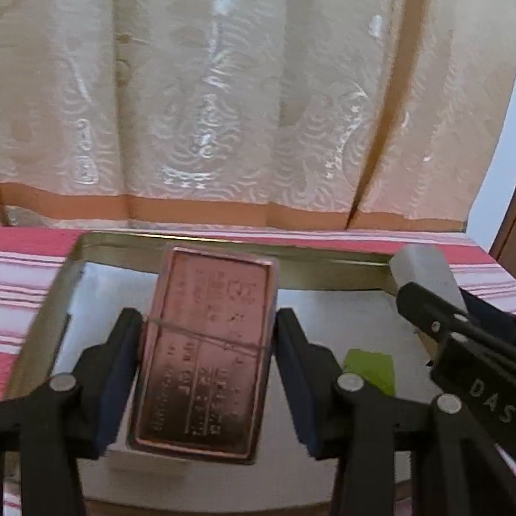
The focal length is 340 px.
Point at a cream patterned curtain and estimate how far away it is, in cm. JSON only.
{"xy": [161, 43], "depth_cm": 27.6}
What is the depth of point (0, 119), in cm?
29.8
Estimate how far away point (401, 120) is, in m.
0.325
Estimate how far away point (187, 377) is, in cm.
9.8
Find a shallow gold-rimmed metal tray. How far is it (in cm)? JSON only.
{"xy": [49, 313], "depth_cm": 19.2}
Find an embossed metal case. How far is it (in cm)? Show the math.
Position in the image: (206, 352)
Endpoints: (143, 345), (269, 364)
Size in the image = √((269 - 143)² + (364 - 345)²) = 127 px
Physical size ≈ 4.0 cm
Distance = focal length · physical size / size in the image = 340 · 4.0 / 127 = 10.7 cm
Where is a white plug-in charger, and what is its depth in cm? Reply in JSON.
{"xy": [422, 268], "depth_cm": 16.1}
